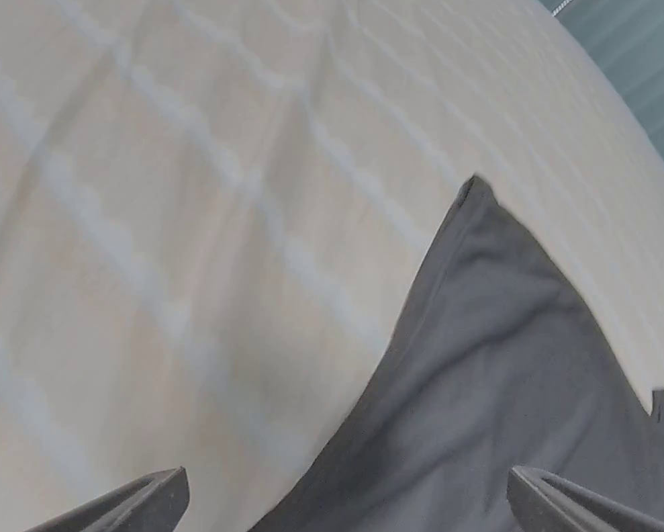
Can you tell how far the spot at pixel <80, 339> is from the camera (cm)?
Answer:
About 13.5 centimeters.
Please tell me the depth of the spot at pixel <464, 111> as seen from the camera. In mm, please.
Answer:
Around 326 millimeters.
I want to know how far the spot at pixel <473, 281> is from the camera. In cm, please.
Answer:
I'd estimate 23.1 centimeters.
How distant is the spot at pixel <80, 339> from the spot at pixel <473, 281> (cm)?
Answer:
It comes to 23.3 centimeters.
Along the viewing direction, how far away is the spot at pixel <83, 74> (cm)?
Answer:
Maybe 18.1 centimeters.
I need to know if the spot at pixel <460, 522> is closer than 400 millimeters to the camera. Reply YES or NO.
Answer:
YES
